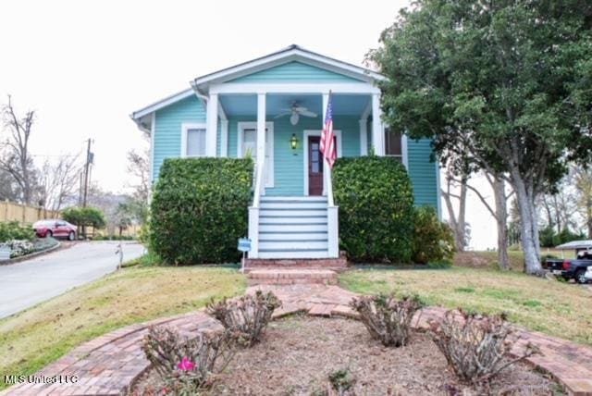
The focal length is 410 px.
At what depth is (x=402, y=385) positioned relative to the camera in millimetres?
2582

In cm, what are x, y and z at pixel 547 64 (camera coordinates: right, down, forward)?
(506, -269, 822)

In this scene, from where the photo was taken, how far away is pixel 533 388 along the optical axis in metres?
2.49

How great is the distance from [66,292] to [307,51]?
7.59 metres

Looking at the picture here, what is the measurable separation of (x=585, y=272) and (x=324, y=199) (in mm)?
10163

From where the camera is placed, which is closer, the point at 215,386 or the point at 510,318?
the point at 215,386

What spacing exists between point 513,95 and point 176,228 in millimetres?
7349

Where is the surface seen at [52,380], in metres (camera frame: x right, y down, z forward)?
(-1.64, 1.23, 2.74)

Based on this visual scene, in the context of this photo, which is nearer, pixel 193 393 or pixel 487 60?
pixel 193 393

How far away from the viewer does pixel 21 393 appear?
8.36 ft

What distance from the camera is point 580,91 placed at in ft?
25.1

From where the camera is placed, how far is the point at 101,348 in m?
3.34

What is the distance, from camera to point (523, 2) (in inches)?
333

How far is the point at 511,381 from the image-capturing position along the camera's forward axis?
101 inches

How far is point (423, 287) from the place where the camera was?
19.1 feet

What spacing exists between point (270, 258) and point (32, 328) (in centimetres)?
413

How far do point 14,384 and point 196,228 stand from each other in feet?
17.8

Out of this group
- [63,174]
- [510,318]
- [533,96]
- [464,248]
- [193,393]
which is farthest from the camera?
[63,174]

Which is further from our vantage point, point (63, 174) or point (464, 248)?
point (63, 174)

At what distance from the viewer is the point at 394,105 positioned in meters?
9.43

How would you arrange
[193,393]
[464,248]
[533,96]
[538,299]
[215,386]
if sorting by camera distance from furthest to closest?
[464,248], [533,96], [538,299], [215,386], [193,393]

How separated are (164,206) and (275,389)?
6370 mm

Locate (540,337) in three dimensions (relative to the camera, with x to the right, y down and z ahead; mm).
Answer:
(2146, 1221, 3580)
